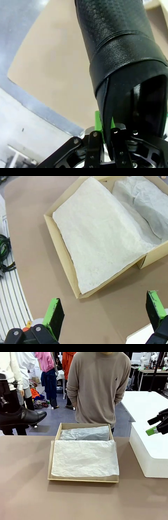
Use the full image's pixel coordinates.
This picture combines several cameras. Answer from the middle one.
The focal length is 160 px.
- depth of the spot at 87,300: 0.45 meters
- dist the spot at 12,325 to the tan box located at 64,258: 0.39 meters
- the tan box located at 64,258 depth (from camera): 0.48 meters
